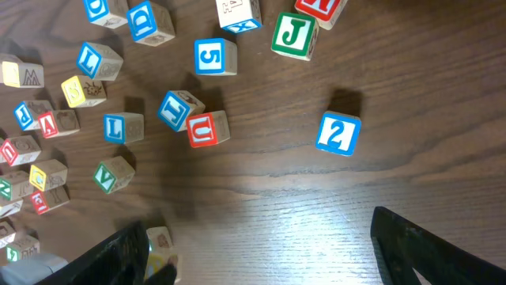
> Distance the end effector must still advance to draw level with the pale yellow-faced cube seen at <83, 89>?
21.5 cm
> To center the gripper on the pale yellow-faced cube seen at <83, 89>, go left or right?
left
